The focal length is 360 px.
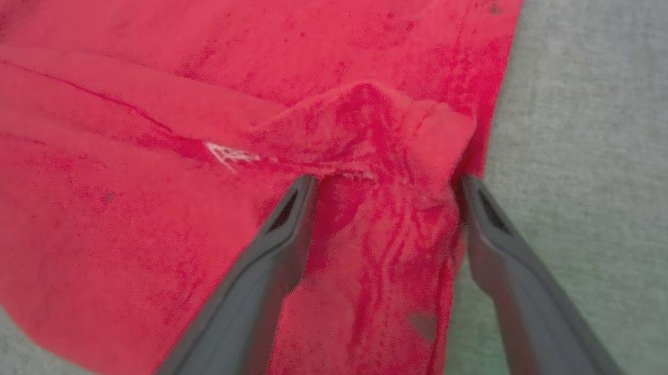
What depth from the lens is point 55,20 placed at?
17.4cm

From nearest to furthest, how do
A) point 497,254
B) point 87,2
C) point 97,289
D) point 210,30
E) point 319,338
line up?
point 497,254 → point 319,338 → point 97,289 → point 210,30 → point 87,2

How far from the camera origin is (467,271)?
0.100 m

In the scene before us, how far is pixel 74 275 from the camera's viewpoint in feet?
0.428

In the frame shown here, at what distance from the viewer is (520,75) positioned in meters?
0.112

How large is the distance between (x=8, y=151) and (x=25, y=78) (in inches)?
1.21

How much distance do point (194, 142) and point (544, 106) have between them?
119 mm

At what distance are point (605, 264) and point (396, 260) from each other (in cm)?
5.9

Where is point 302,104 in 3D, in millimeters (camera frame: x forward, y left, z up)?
(109, 9, 25)

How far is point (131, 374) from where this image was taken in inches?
4.65

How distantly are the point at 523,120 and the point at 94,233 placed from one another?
0.493 ft

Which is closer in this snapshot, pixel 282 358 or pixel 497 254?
pixel 497 254

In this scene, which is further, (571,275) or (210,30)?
(210,30)

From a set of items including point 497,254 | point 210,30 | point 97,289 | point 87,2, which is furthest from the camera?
point 87,2

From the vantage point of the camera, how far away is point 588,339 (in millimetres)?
58

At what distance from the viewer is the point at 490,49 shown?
0.376ft

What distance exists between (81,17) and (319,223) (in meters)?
0.154

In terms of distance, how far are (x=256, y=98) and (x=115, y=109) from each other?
55mm

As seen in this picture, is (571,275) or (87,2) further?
(87,2)

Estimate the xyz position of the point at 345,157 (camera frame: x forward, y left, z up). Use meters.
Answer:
(0.112, -0.004, 0.010)

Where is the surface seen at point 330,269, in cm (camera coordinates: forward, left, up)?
(10.8, 0.1, -2.4)

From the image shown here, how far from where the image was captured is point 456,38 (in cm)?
11.9

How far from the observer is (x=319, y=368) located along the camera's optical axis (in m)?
0.102
